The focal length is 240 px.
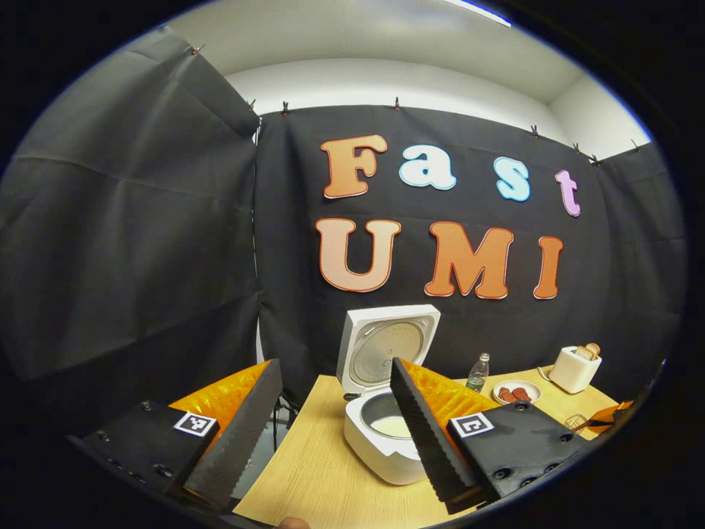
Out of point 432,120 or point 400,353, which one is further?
point 432,120

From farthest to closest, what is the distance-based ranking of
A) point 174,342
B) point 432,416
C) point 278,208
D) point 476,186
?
point 278,208 > point 476,186 > point 174,342 > point 432,416

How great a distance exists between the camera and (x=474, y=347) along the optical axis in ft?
2.66

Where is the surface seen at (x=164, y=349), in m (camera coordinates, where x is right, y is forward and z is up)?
(-0.485, 0.427, -0.254)

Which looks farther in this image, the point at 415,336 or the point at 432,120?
the point at 432,120

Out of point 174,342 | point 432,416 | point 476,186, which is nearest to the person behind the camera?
point 432,416

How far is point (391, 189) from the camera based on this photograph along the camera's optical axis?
0.91m

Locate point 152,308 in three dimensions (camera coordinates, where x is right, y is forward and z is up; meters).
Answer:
(-0.487, 0.411, -0.125)

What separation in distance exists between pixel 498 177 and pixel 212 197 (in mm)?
1152

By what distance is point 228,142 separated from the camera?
0.75 meters

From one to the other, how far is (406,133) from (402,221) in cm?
49.6

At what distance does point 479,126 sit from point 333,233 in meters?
0.95

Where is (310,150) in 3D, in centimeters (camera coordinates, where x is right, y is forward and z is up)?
(-18.9, 97.5, 60.8)

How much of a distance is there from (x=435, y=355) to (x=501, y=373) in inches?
14.42

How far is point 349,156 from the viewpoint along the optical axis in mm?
948

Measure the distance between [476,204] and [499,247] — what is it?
0.22 meters

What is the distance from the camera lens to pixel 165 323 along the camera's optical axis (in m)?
0.45

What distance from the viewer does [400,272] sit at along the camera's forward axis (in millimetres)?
893

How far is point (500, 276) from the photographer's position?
31.60 inches

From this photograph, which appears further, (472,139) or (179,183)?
(472,139)

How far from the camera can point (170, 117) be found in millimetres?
396

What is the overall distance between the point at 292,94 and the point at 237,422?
1.51 m

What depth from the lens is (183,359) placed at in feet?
1.62
